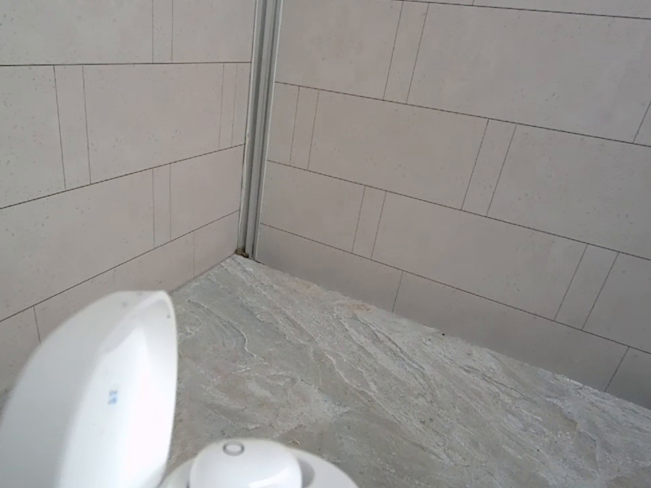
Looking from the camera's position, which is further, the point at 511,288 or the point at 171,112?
the point at 511,288

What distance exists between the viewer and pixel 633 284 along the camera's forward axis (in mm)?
703

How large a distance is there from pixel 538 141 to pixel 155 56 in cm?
54.3

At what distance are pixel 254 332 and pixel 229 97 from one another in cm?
37.3

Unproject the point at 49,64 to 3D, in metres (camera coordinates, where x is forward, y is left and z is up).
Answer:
(0.446, 0.297, 0.178)

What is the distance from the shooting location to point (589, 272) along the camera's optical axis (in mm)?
719

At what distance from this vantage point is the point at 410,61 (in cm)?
72.5

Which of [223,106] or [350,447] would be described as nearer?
[350,447]

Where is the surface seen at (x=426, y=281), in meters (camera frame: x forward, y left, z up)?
(0.817, -0.166, -0.065)

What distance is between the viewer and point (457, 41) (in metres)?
0.695

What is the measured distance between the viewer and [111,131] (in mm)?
543

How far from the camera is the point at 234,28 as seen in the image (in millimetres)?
718

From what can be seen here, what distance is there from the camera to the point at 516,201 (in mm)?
727

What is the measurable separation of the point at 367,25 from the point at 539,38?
23.8 centimetres

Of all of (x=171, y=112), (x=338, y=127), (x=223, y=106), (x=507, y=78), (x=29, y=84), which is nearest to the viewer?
(x=29, y=84)

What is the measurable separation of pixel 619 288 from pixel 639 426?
0.584 ft

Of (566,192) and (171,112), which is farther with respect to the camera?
(566,192)

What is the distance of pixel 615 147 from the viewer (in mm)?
665

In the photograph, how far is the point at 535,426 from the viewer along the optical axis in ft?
1.956

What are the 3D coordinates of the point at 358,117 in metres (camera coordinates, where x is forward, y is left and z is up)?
(0.779, -0.046, 0.195)

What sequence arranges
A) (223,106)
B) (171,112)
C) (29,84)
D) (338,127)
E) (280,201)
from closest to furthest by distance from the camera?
(29,84) < (171,112) < (223,106) < (338,127) < (280,201)

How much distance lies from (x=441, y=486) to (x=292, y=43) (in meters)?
0.658

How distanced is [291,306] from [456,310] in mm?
289
